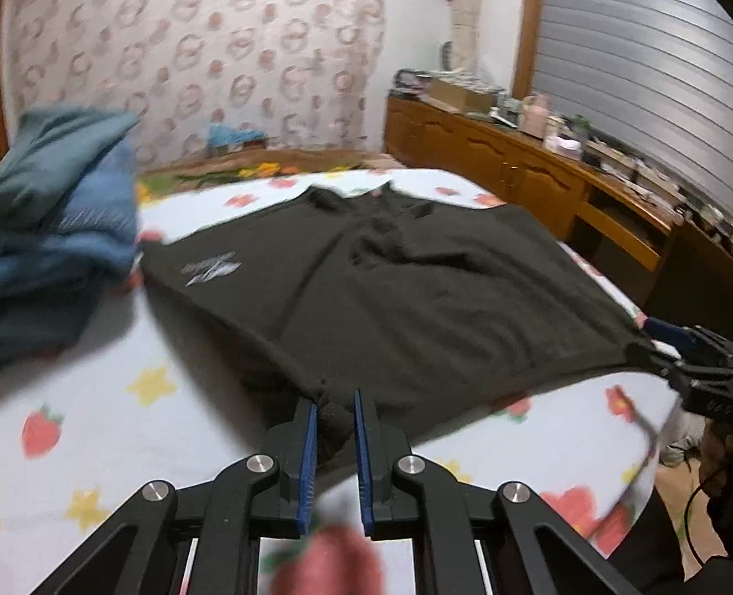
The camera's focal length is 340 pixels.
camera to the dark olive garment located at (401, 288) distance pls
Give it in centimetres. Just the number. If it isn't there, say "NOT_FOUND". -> 24.1
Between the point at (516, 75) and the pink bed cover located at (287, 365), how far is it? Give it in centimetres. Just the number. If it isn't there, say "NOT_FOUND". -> NOT_FOUND
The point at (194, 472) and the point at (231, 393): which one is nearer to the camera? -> point at (194, 472)
